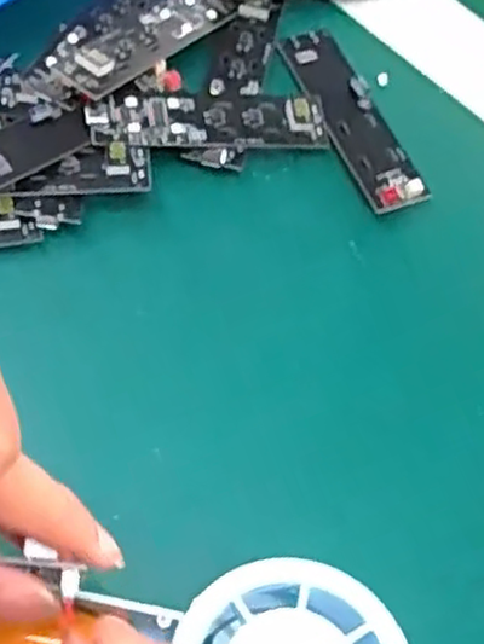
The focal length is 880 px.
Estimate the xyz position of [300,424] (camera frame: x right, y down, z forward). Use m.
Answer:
(0.020, 0.037, 0.312)

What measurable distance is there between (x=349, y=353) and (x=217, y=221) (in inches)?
2.73

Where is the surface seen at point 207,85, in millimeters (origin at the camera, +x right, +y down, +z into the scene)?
(-14, -91, 346)

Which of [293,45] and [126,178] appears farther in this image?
[293,45]

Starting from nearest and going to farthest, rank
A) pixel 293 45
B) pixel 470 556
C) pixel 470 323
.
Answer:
pixel 470 556
pixel 470 323
pixel 293 45

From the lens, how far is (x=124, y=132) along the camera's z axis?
0.32 metres

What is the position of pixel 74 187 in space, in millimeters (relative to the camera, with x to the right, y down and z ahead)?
(-61, -48, 315)

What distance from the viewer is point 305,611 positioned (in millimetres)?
212

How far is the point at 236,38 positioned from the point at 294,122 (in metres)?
0.05

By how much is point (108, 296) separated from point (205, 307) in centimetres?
3.6

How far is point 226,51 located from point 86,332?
5.12 inches

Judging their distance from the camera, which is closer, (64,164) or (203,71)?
(64,164)

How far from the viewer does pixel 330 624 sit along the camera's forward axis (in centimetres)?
21.0

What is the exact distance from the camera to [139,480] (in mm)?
307

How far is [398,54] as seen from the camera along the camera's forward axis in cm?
38.6

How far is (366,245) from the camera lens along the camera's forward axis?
333mm

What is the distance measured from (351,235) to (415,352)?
0.05 meters

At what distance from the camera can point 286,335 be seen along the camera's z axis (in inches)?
12.59

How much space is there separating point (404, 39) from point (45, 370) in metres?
0.21

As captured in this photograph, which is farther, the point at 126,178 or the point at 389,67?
the point at 389,67

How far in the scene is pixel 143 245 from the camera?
1.064ft

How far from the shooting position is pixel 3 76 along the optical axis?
331 mm

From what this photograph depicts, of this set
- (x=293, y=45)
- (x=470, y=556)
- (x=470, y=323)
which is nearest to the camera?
(x=470, y=556)
